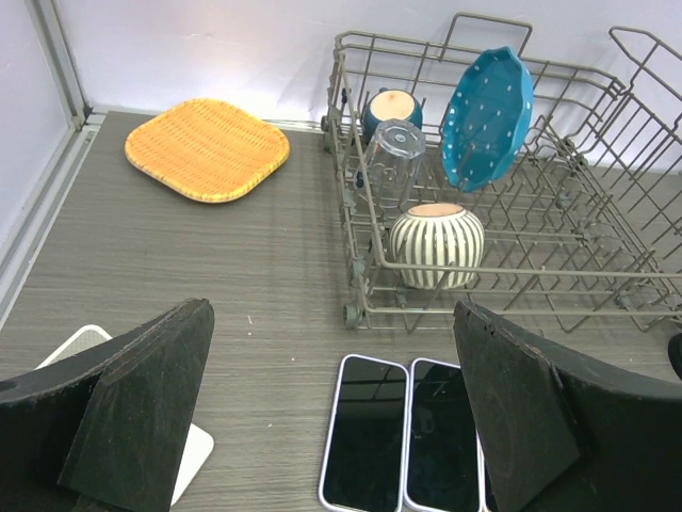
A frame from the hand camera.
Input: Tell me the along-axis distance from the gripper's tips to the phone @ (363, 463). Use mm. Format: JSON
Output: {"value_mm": 19}
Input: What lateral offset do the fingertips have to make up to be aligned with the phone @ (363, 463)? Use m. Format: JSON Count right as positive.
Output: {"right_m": 0.024}
